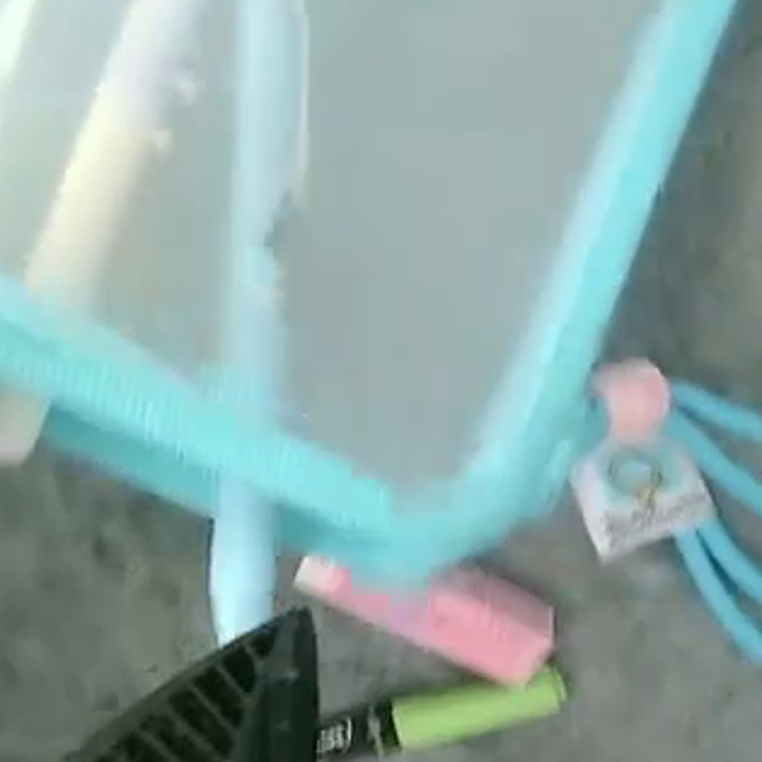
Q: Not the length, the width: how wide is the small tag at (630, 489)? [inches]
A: 1.1
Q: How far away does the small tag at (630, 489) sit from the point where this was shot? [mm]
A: 255
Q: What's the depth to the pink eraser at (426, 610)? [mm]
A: 252
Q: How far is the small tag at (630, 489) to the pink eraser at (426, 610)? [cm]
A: 5.5
